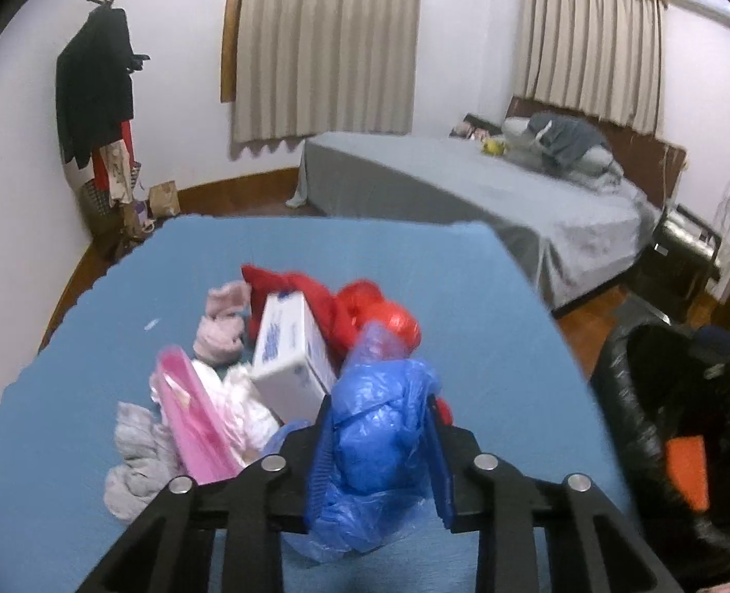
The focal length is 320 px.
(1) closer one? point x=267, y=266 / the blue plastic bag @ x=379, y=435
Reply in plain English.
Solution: the blue plastic bag @ x=379, y=435
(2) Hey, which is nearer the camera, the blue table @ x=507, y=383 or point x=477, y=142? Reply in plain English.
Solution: The blue table @ x=507, y=383 is nearer.
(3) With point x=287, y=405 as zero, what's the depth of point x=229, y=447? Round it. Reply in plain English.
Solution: About -2 centimetres.
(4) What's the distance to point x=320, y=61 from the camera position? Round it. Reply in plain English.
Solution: Around 185 centimetres.
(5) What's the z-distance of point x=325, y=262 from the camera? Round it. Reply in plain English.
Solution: Around 36 centimetres.
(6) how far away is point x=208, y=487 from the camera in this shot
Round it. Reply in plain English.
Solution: Close to 6 centimetres.
